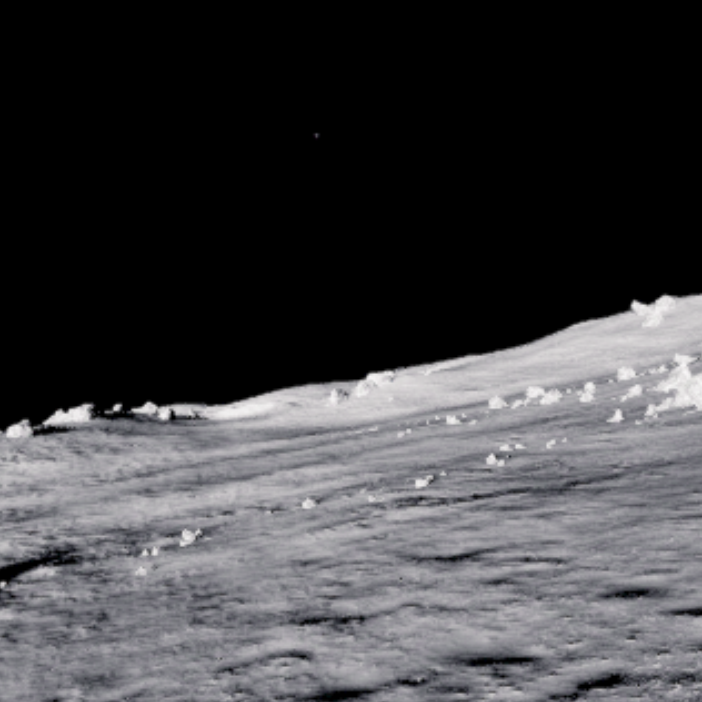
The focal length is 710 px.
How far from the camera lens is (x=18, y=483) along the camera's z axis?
6448 centimetres

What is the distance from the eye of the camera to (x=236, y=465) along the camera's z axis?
161 feet

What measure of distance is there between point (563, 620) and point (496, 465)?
16702 mm

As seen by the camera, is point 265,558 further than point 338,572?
Yes

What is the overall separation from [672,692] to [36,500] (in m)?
50.8

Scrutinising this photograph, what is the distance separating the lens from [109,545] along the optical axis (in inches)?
987

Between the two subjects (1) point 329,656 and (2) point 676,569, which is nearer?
(1) point 329,656

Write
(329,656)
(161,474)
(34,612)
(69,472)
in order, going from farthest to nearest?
(69,472), (161,474), (34,612), (329,656)

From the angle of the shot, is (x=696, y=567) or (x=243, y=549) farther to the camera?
(x=243, y=549)

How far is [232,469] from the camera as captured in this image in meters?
46.0

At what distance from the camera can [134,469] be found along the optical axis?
202 feet

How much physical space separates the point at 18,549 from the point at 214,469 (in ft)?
71.5

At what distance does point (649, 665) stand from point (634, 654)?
0.33 meters

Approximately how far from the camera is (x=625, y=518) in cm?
1267

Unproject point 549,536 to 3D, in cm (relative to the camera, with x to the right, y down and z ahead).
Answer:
(360, 345, 1247)

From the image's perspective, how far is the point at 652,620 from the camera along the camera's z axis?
7.44m

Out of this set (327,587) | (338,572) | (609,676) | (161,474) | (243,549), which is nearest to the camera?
(609,676)

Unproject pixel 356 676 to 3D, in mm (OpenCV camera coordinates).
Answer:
(59, 3741, 7544)

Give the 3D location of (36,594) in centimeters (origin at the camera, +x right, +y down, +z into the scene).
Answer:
(-839, 659, 1804)

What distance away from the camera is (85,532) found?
29.1m

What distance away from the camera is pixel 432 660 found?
7549 millimetres

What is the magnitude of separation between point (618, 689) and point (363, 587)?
20.1 ft

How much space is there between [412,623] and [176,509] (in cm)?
2388
